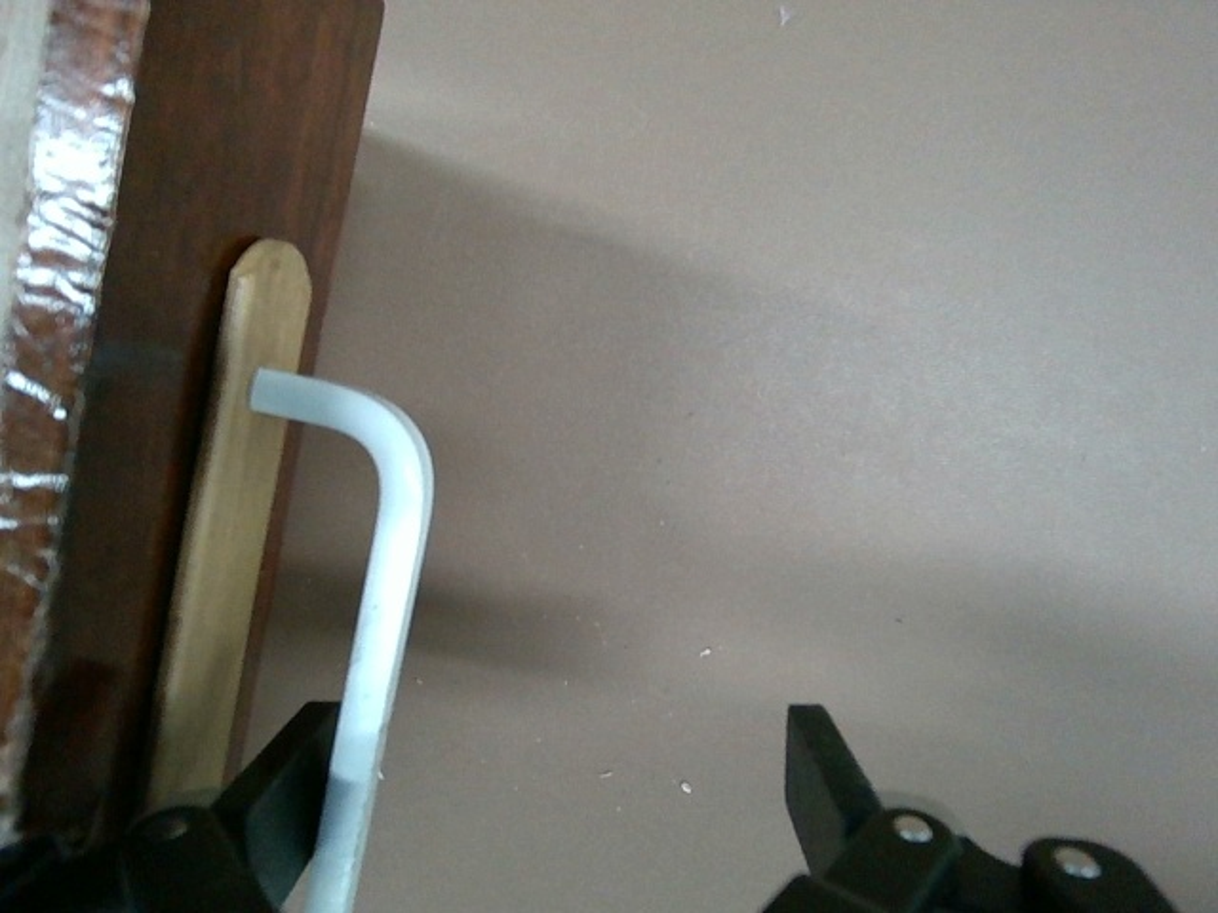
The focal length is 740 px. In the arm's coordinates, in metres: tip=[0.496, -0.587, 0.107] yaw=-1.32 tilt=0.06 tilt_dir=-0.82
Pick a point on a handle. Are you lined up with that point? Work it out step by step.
Handle: at (391, 609)
Spot straight below the gripper: (572, 610)
Gap right in the image ≈ -0.026 m
Gap up in the image ≈ 0.043 m
Image right, in the arm's axes = (cos(yaw), sin(yaw)) = (cos(-1.32), sin(-1.32)) = (0.248, -0.969)
Image up, in the arm's axes = (-sin(yaw), cos(yaw)) = (0.969, 0.248)
Move = gap right × image right + gap up × image up = -0.026 × (0.248, -0.969) + 0.043 × (0.969, 0.248) = (0.035, 0.036) m
Target = tip + move = (0.496, -0.587) + (0.035, 0.036) = (0.531, -0.551) m
Distance to move = √(0.035² + 0.036²) = 0.050 m
Lined up (within 0.02 m)? 0.050 ≥ 0.02, so no
